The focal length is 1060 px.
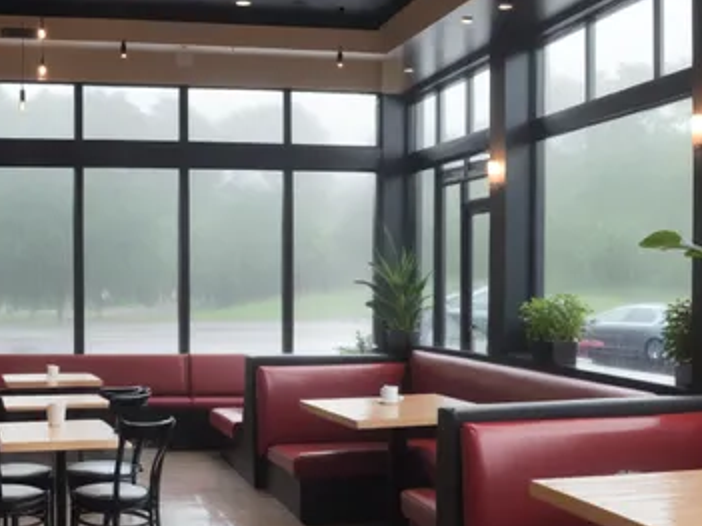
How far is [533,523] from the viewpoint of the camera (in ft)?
13.6

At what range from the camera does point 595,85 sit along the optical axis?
7037mm

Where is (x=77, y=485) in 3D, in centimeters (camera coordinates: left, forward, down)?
(154, 584, 125)

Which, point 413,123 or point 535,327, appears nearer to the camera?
point 535,327

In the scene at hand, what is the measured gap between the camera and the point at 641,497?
3223 mm

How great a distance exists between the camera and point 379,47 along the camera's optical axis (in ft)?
31.7

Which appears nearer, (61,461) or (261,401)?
(61,461)

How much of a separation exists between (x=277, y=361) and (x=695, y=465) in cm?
344

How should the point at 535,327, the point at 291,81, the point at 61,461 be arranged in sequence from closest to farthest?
the point at 61,461 → the point at 535,327 → the point at 291,81

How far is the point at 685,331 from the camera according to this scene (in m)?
5.42

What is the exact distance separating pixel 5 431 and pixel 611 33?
443 centimetres

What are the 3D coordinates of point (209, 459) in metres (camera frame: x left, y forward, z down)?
(1.20, 8.81, 1.65)

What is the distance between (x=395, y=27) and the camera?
900 centimetres

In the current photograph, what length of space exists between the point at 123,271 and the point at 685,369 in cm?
596

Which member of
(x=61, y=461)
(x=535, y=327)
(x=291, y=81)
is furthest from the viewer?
(x=291, y=81)

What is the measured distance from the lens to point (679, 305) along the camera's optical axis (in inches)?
219

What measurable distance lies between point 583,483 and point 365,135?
724 centimetres

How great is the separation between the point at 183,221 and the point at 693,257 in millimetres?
5883

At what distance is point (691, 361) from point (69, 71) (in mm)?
6338

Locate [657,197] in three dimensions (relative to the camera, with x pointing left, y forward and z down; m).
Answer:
(-1.80, 6.38, -0.38)

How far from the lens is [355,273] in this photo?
1042cm

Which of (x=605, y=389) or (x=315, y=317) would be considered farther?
(x=315, y=317)

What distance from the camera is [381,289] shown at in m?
8.65
